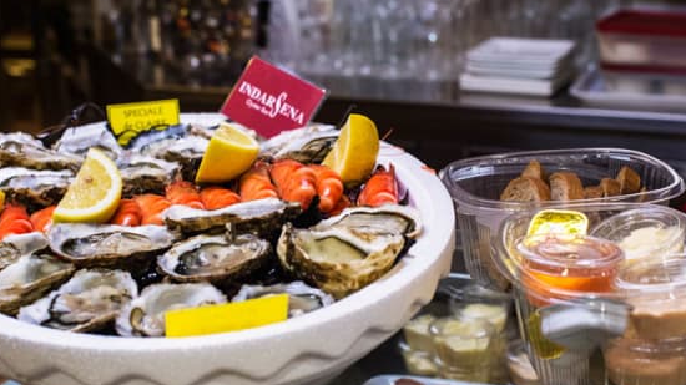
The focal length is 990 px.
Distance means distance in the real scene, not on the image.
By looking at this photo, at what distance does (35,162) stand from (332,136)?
359 mm

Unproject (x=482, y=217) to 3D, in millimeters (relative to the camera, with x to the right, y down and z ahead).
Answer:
(158, 28, 1129)

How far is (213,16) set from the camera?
3.12m

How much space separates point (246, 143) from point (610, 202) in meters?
0.42

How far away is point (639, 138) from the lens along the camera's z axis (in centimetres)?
248

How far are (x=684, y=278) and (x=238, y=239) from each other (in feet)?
1.36

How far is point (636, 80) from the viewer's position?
8.59ft

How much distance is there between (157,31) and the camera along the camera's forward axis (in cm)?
331

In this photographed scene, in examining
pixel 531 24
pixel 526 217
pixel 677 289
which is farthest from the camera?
pixel 531 24

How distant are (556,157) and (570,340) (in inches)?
14.7

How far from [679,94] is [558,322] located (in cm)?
188

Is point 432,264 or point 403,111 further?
point 403,111

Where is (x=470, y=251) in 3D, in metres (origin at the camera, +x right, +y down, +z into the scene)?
(0.15, 0.07, 1.17)

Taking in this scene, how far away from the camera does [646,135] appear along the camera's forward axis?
8.11ft

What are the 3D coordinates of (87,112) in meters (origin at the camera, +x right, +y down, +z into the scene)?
(-0.37, -0.11, 1.43)

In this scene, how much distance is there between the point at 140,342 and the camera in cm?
79

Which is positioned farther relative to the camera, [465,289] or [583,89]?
[583,89]

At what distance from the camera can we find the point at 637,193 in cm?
111

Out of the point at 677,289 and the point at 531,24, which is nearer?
the point at 677,289

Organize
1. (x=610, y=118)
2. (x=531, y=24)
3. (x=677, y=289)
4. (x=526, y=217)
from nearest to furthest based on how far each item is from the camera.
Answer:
(x=677, y=289), (x=526, y=217), (x=610, y=118), (x=531, y=24)

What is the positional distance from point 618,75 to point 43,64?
2.79 meters

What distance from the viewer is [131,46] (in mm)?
3485

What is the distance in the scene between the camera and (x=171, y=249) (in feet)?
3.12
